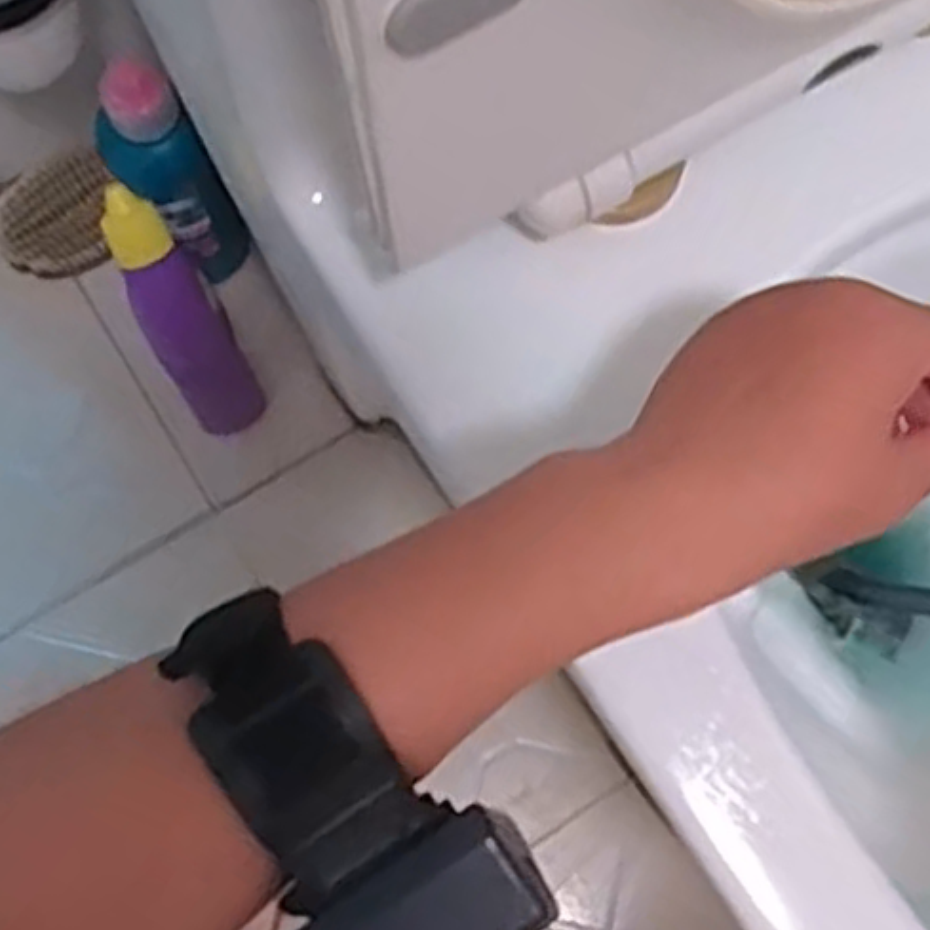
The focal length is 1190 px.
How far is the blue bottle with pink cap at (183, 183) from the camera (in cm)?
75.4
